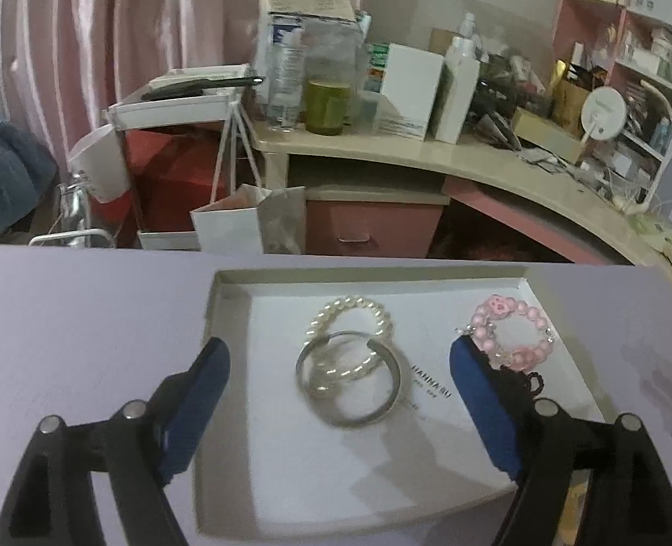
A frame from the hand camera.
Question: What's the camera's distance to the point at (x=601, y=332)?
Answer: 0.276 m

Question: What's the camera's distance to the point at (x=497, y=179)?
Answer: 0.568 m

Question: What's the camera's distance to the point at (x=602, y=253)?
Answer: 0.538 m

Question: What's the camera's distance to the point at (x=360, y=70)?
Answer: 0.555 m

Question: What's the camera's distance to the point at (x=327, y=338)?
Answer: 0.240 m

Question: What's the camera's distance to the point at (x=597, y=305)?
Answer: 0.308 m

